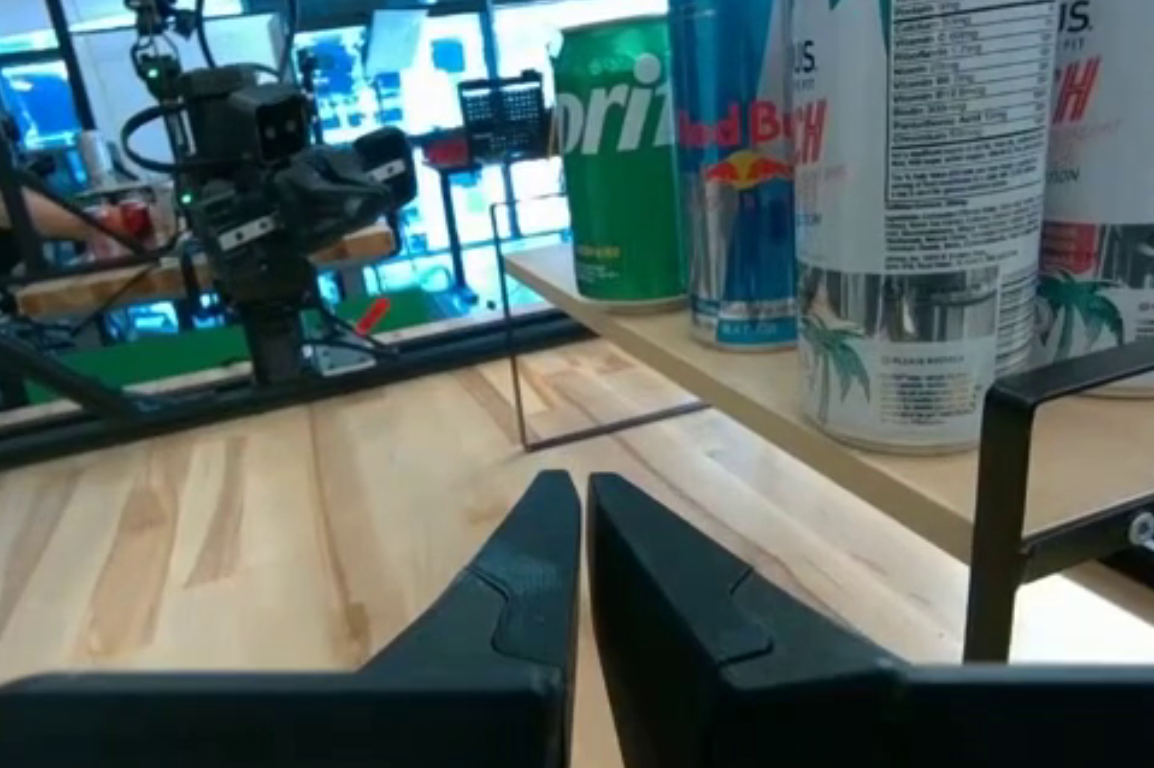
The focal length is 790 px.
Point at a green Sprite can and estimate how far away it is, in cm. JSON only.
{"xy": [613, 131], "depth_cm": 31.8}
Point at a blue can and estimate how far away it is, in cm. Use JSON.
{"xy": [714, 136], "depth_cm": 26.3}
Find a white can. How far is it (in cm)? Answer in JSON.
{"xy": [923, 25], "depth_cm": 16.4}
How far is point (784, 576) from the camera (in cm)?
39.8
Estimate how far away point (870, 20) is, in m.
0.17
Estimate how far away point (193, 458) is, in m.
0.65
